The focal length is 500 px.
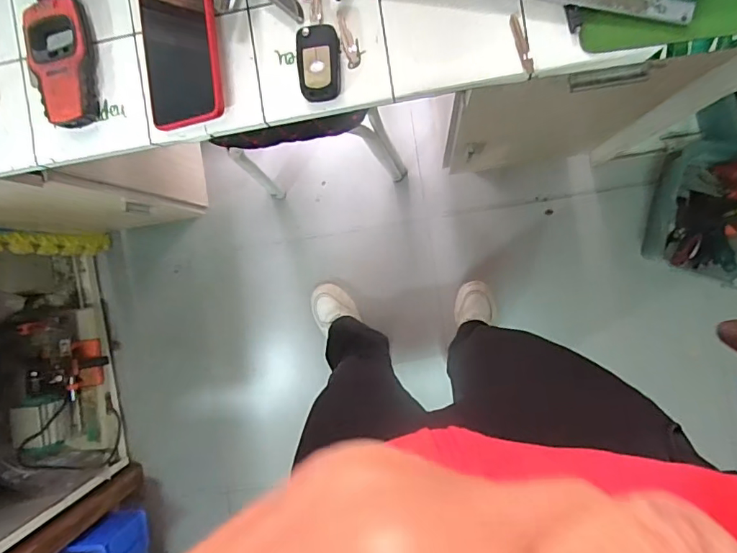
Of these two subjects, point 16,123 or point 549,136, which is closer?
point 16,123

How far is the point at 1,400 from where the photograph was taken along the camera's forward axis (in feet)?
3.829

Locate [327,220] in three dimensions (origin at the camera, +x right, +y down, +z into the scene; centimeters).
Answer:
(-9.9, -13.5, 120.7)

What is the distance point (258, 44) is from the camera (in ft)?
1.491

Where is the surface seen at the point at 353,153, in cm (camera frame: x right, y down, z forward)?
(-3.6, -28.4, 115.0)

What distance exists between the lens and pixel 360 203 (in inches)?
46.57

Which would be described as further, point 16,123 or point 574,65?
point 16,123

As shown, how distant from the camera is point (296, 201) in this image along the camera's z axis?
1200 mm

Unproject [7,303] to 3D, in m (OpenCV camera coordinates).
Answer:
(-0.830, 0.062, 1.144)

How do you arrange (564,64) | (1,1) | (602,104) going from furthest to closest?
(602,104) > (1,1) > (564,64)

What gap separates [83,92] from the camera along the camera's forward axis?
46.8cm

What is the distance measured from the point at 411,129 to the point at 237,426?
89.4 centimetres

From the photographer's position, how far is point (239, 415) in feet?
4.420

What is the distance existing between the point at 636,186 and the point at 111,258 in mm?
1230

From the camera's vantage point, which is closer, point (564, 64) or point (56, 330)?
point (564, 64)

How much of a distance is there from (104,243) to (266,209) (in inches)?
15.71

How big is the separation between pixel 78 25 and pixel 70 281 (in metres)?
0.895

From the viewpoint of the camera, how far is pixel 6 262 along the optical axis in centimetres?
113.2

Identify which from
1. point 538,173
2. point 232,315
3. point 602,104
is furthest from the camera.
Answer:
point 232,315

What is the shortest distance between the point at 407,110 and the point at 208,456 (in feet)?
3.396

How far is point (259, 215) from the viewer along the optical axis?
3.976 feet

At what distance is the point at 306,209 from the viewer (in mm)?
1204

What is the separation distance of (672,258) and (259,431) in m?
1.063
